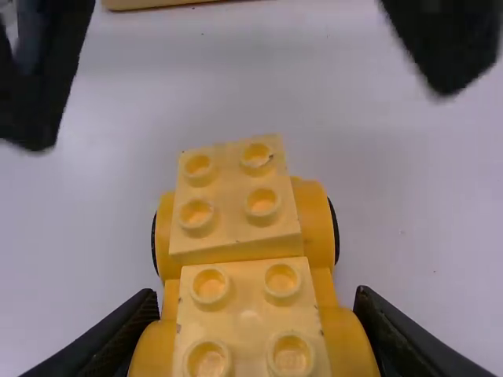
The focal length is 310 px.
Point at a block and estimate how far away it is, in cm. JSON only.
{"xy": [248, 322], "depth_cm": 6.5}
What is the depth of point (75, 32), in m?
0.081
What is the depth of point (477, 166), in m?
0.146
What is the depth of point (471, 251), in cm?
11.6
